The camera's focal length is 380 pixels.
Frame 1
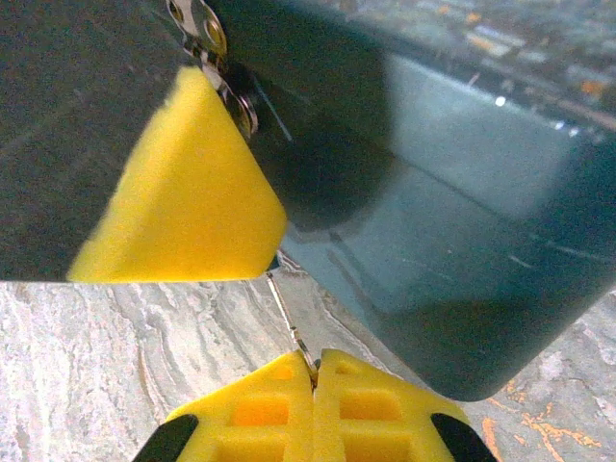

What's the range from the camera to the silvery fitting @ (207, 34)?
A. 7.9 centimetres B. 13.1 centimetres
A
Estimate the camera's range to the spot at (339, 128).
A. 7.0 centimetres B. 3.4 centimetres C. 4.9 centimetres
A
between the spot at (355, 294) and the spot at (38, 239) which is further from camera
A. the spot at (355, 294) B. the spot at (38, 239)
A
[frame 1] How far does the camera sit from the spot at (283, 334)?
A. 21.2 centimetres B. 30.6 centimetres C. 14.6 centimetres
C
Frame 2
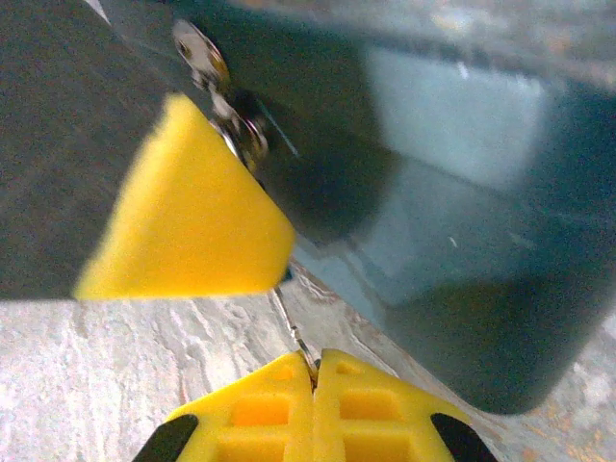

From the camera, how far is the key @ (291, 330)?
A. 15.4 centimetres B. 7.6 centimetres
A
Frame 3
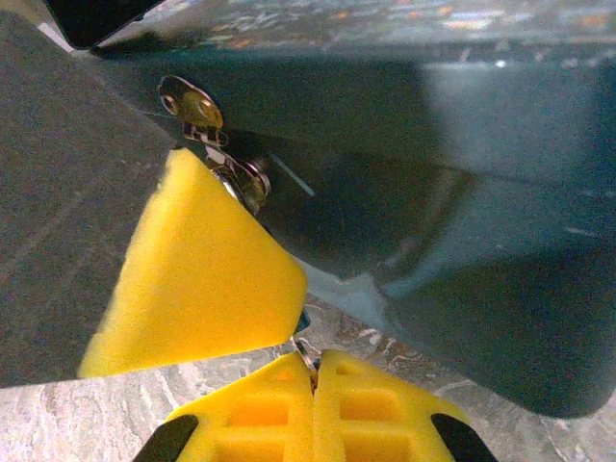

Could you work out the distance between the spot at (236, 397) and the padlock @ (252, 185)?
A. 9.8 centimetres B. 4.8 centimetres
B
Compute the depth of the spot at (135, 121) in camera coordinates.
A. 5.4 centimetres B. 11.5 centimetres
A
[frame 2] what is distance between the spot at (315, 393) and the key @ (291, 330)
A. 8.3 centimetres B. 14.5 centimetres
A
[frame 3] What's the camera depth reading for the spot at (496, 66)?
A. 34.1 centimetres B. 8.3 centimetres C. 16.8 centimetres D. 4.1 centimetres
D
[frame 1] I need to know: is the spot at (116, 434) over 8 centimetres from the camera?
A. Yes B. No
A
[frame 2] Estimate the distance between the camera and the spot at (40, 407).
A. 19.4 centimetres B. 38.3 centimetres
A
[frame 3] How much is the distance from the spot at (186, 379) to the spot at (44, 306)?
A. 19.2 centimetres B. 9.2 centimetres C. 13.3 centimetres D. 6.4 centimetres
C
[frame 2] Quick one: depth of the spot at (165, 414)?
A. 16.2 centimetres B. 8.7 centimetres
A
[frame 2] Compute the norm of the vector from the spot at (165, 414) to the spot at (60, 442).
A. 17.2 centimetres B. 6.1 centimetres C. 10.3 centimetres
B
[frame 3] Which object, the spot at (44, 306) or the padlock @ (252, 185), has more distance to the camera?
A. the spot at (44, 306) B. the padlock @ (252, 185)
B
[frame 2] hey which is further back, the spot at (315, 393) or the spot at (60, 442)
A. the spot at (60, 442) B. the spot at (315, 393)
A
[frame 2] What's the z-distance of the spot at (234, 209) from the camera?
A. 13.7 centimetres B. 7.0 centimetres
B
